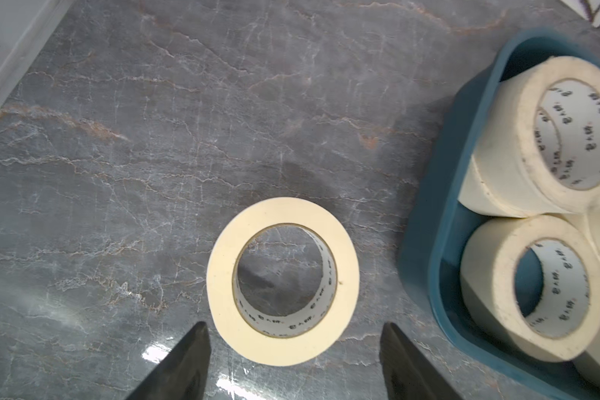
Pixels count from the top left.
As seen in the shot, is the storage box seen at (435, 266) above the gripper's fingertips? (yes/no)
yes

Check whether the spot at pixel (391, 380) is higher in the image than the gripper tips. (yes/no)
no

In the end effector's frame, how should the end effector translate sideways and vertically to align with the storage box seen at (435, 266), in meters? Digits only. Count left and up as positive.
-0.097, -0.032

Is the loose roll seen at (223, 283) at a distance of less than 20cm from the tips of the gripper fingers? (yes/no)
yes

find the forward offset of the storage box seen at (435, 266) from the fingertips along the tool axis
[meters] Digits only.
0.070

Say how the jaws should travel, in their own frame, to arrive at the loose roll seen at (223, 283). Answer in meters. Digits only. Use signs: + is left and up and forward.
0.050, -0.050, 0.074

